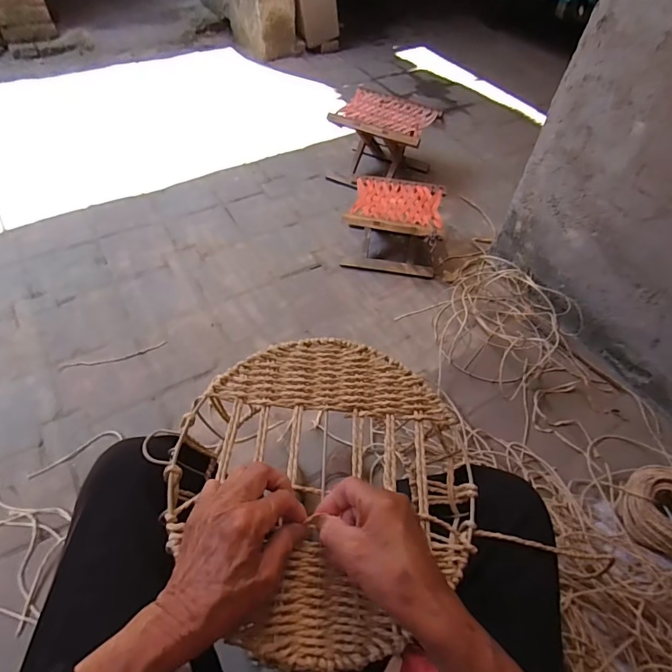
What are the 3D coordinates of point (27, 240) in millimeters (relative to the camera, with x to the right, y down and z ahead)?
(-963, -298, 1351)

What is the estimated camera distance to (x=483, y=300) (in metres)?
1.296

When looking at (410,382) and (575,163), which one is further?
(575,163)

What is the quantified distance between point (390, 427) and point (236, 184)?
1388mm

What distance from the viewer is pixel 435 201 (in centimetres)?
129.2

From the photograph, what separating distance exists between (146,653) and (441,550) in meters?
0.245

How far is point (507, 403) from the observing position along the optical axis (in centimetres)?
105.4

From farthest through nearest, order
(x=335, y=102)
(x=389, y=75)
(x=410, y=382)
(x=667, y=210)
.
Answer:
(x=389, y=75)
(x=335, y=102)
(x=667, y=210)
(x=410, y=382)

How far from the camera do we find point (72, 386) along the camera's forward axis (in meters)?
1.033

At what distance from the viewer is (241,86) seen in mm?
2228

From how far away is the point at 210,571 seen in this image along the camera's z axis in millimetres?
303

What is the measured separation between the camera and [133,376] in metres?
1.035

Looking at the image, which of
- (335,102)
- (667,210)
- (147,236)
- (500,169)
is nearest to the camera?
(667,210)

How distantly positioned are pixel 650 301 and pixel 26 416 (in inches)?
57.87

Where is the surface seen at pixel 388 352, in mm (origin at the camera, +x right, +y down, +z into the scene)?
(146, 45, 1195)

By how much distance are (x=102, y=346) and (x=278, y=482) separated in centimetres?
94.0

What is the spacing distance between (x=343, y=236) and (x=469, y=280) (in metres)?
0.435

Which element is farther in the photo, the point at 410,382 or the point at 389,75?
the point at 389,75

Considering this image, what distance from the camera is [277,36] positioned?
2215mm

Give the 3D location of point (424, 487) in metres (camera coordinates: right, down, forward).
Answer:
(0.085, 0.146, 0.417)

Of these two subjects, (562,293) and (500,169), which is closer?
(562,293)

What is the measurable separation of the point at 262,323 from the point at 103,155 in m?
1.337

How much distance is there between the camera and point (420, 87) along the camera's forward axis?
226.5cm
